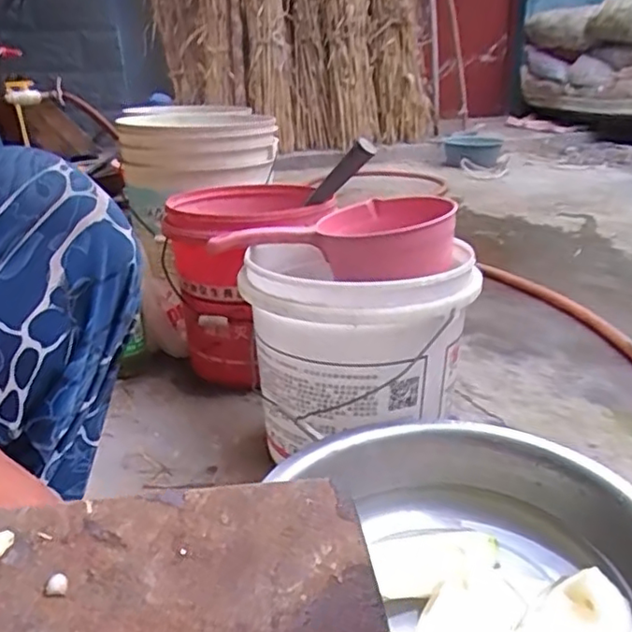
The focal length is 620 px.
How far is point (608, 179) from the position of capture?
2.380 meters

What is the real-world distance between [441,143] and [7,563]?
283.9cm

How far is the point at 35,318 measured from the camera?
12.08 inches

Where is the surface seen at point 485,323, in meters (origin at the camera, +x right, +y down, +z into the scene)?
(0.354, 0.017, 1.292)

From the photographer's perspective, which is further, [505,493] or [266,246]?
[266,246]

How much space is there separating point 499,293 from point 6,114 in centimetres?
142.7

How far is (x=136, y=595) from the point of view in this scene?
0.535 feet

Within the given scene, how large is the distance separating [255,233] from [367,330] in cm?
20.0

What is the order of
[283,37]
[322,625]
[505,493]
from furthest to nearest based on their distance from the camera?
1. [283,37]
2. [505,493]
3. [322,625]

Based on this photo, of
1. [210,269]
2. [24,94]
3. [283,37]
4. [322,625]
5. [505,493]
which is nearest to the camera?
[322,625]

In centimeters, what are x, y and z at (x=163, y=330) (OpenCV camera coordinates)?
(-24.8, 2.3, 100.3)

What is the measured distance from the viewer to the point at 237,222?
783mm

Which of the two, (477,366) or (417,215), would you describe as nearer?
(417,215)

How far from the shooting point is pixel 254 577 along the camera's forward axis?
0.176 metres

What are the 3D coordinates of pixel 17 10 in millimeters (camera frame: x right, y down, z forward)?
(-818, -836, 1693)

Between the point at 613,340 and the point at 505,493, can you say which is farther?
the point at 613,340

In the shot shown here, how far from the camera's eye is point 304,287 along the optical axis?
582 mm

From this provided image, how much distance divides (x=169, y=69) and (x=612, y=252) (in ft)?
6.502

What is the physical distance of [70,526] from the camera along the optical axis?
165 millimetres

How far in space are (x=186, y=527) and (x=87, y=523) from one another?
1.06 inches

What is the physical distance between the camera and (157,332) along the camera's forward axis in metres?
1.006

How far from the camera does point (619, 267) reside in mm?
1559

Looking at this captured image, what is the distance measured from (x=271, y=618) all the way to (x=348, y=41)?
8.732 feet
